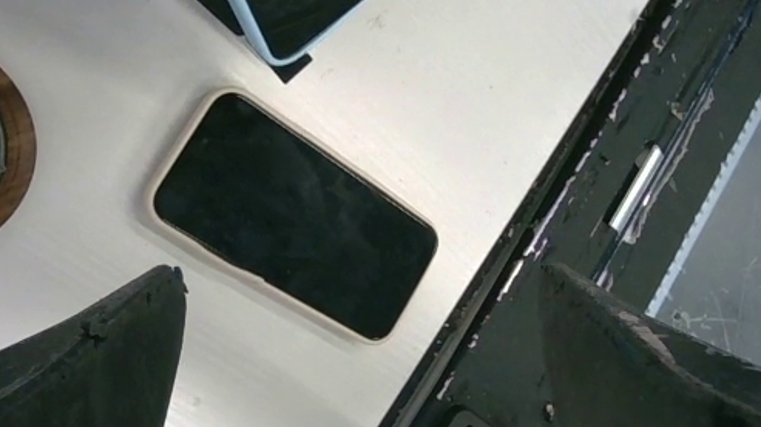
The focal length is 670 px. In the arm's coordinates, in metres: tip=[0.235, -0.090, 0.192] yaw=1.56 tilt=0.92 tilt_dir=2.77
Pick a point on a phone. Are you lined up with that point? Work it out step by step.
Phone: pixel (258, 195)
Where the gripper would land if lowered vertically: (199, 218)
Gap right in the picture ≈ 0.028 m
Gap up in the picture ≈ 0.010 m
Picture right, in the arm's axes = (cos(yaw), sin(yaw)) = (cos(1.56), sin(1.56)) = (0.011, 1.000)
Picture up, in the arm's axes = (-sin(yaw), cos(yaw)) = (-1.000, 0.011)
Move = gap right × picture right + gap up × picture up = 0.028 × (0.011, 1.000) + 0.010 × (-1.000, 0.011) = (-0.010, 0.028) m
Goal = tip + move = (0.235, -0.090) + (-0.010, 0.028) = (0.225, -0.062) m
Distance to move = √((-0.010)² + 0.028²) = 0.030 m
Lined up (within 0.02 m)? 0.030 ≥ 0.02, so no
